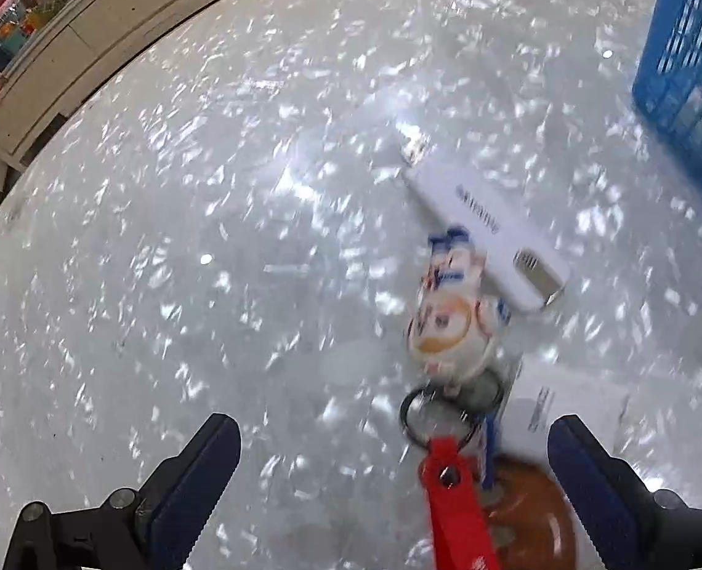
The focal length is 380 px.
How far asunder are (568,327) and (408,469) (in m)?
0.10

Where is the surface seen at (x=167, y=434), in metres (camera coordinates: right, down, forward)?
(-0.105, 0.080, 0.182)

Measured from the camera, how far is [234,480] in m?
0.17

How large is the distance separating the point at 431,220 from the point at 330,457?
121mm

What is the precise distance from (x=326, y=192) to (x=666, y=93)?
7.80 inches

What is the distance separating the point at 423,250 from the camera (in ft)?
0.58

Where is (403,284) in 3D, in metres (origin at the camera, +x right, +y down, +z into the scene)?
(0.024, 0.000, 0.174)

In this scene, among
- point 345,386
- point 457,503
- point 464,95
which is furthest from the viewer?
point 464,95

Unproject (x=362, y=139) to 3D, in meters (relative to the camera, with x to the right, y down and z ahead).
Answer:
(0.005, -0.082, 0.202)

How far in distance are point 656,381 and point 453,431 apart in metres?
0.10

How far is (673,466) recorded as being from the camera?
116 mm

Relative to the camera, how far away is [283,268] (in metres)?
0.19

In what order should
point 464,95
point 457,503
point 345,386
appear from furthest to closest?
point 464,95, point 345,386, point 457,503

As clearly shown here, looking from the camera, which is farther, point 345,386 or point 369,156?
point 369,156

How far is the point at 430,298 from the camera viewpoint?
5.70 inches

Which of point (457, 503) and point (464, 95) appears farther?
point (464, 95)

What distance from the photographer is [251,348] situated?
18.3 cm

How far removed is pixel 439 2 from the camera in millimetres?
228

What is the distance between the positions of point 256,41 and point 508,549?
36.5 centimetres

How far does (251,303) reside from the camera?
190mm

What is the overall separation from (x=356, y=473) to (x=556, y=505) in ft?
0.29

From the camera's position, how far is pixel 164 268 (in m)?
0.21

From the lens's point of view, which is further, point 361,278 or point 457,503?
point 361,278
